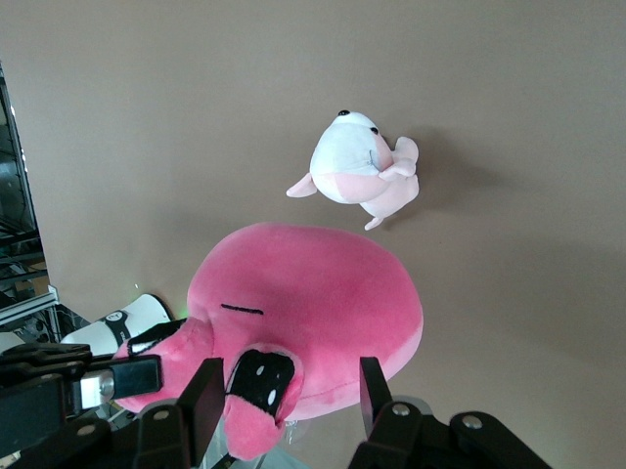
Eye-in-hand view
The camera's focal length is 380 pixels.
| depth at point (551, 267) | 50.5 cm |
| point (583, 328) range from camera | 50.5 cm |
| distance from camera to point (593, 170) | 45.2 cm |
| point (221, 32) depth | 69.1 cm |
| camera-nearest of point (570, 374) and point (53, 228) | point (570, 374) |
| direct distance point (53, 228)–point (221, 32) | 102.3 cm |
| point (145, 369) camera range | 23.4 cm |
